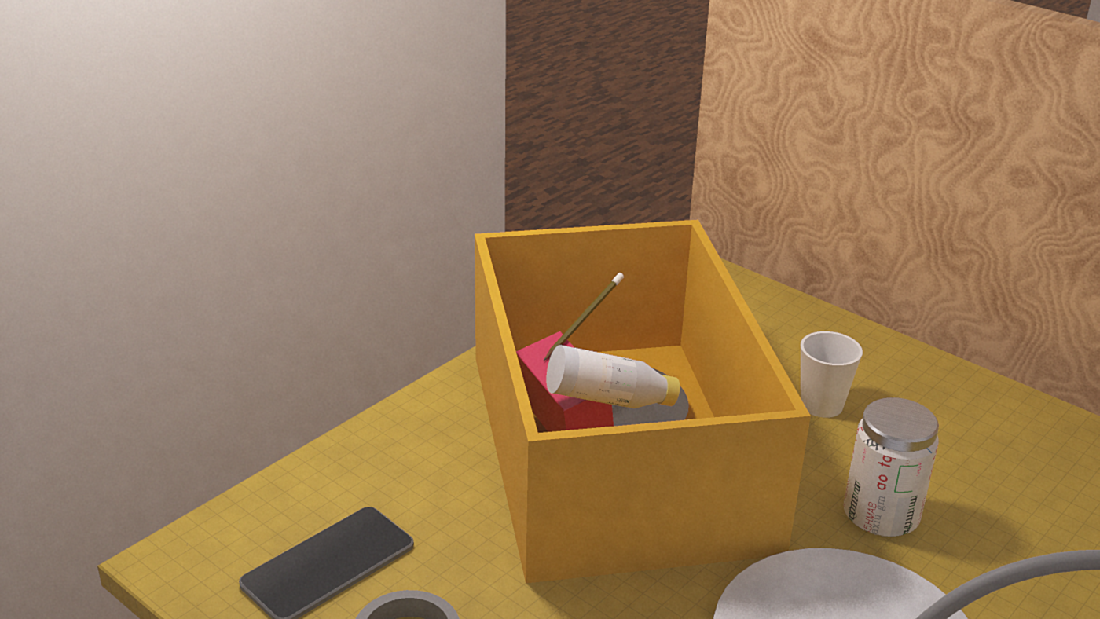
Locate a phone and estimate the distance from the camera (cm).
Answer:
(325, 564), 121.9 cm

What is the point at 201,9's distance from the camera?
146.1 centimetres

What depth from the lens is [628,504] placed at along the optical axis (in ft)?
3.887

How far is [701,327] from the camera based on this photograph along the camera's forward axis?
1.465 metres

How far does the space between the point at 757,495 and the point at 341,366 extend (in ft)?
2.742

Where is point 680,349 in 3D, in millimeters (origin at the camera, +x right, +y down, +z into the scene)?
(158, 48, 1553)

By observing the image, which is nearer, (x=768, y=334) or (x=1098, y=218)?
(x=1098, y=218)

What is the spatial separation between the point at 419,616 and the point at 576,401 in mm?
270

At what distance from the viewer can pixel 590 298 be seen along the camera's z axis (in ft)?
4.926

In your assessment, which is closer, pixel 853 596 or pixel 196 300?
pixel 853 596

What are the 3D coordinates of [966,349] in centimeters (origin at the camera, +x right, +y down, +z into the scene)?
(53.0, 5.1, 163.4)

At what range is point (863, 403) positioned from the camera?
4.832ft

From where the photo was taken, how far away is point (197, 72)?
1.489 m

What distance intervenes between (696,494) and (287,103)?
759 mm

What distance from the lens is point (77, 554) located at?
5.317 ft

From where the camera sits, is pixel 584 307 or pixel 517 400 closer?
pixel 517 400

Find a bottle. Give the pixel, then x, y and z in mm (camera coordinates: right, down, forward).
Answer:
(608, 379), at (58, 68, 1262)

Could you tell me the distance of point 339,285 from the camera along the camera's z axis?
5.921 ft

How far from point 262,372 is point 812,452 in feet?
2.526
